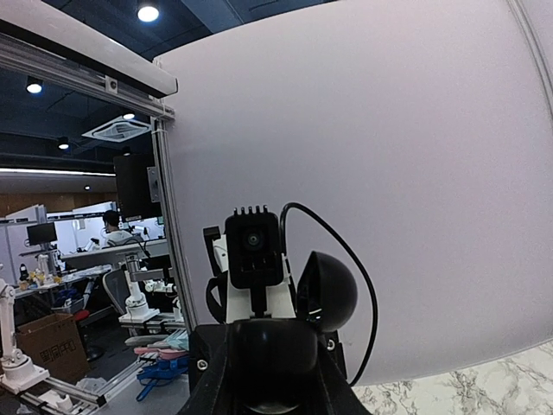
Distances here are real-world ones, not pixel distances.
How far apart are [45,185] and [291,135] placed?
4.652 m

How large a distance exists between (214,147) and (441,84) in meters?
0.563

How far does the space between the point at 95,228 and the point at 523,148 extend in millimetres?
4206

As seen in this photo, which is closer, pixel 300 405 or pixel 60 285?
pixel 300 405

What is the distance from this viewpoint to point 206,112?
716 mm

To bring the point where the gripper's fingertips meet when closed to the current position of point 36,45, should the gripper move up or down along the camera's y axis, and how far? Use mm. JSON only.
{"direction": "up", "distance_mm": 298}

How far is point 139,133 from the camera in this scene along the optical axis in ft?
13.122

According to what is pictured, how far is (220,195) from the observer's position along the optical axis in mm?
716

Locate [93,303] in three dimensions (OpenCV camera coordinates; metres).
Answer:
(-2.109, 1.168, 3.030)

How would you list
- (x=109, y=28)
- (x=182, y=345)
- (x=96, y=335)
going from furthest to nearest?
(x=96, y=335), (x=109, y=28), (x=182, y=345)

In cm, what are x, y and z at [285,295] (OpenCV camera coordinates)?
(1.2, 6.4, 20.8)

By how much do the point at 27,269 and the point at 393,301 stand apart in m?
3.523

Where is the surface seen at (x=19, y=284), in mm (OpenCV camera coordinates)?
(-2724, 853, 2378)

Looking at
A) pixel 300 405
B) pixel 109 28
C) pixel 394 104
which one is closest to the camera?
pixel 300 405

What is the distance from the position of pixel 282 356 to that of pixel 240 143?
0.655 metres

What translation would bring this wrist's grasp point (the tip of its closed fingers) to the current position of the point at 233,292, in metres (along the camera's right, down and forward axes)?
(-0.027, 0.011, 0.117)

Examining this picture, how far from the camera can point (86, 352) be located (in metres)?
2.328

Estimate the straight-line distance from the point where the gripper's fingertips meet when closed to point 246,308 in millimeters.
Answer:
116

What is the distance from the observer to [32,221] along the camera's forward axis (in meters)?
2.643

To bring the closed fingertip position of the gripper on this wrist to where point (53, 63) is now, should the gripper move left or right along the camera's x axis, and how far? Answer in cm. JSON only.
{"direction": "left", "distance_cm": 35.8}

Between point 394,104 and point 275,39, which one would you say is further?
point 275,39

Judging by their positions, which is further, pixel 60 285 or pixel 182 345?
pixel 60 285

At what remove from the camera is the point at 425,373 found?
1.974 feet

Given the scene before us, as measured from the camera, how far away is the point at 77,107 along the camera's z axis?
3.494 m

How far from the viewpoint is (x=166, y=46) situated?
2980 mm

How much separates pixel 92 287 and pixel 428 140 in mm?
3638

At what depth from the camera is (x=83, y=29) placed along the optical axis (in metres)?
0.367
